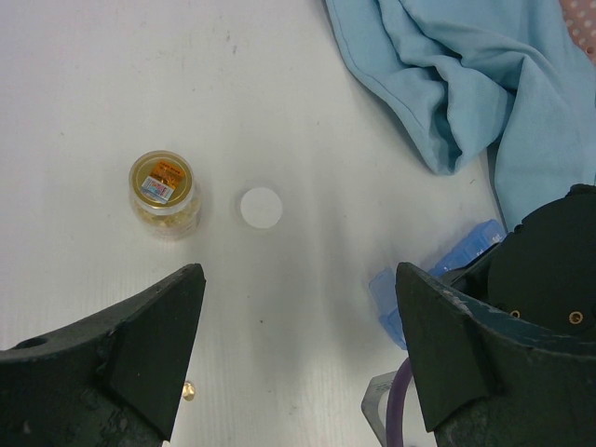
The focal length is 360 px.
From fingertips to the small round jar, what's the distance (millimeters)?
123 mm

